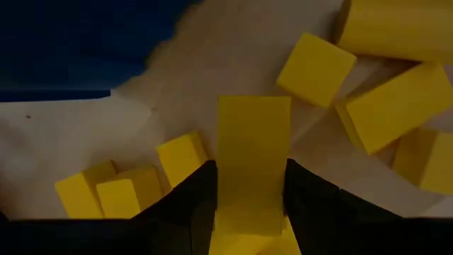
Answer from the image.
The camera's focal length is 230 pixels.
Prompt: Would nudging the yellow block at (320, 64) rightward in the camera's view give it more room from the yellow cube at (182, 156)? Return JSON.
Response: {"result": "yes"}

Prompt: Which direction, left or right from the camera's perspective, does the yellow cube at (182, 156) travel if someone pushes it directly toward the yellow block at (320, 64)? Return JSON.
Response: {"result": "right"}

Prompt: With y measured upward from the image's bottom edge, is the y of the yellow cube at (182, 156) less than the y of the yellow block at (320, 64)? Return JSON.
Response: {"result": "yes"}

